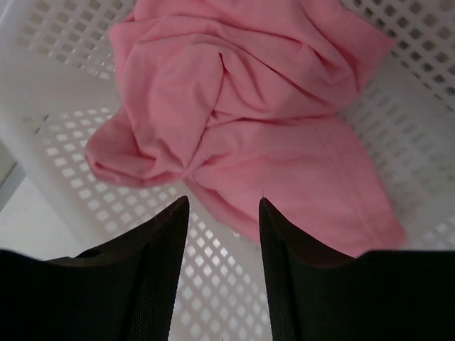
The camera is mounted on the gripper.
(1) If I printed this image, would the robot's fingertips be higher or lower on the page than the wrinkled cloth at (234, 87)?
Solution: Lower
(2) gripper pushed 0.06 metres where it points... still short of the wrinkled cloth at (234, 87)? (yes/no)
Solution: Yes
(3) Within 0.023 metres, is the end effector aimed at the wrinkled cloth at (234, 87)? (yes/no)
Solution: Yes
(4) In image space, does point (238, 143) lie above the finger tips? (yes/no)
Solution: Yes
